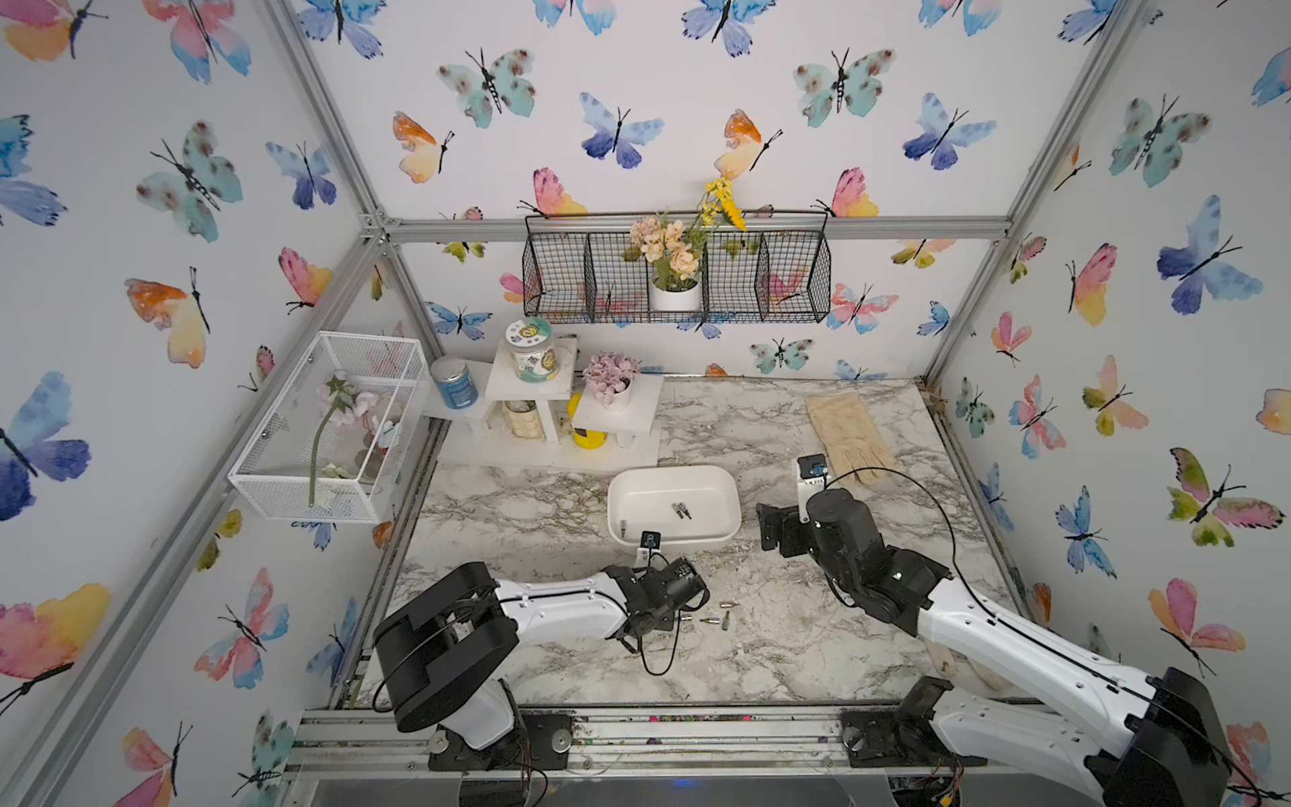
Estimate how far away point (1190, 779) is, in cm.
39.6
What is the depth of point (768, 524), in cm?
72.0
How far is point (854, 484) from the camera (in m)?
1.04
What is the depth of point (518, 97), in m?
0.81
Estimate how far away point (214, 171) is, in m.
0.65
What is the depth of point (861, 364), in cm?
122.9
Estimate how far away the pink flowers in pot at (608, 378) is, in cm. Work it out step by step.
Actual span ≈ 8.8 cm
Opposite edges: (584, 370), (631, 385)
Span in the image = √((631 − 584)² + (385 − 370)²) = 49 px
Focal length ≈ 510 px
Depth = focal length × actual span ÷ span in the image = 510 × 8.8 ÷ 49 = 91.6 cm
